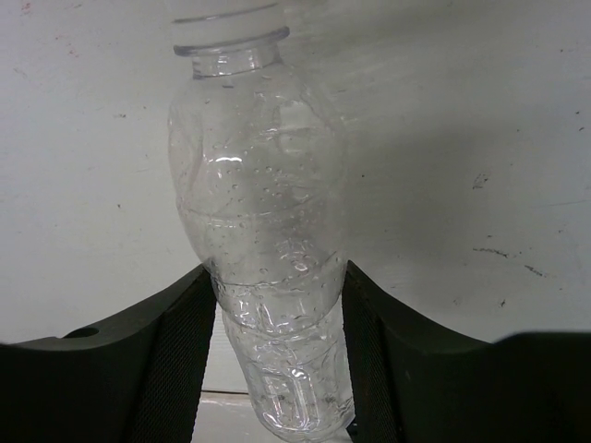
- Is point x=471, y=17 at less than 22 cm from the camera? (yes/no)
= Yes
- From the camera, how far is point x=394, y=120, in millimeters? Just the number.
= 140
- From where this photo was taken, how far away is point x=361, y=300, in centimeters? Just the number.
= 10.2
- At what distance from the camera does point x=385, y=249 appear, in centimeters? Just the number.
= 18.1
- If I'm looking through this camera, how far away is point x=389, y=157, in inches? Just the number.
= 5.9
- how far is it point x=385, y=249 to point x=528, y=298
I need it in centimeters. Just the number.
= 7.6
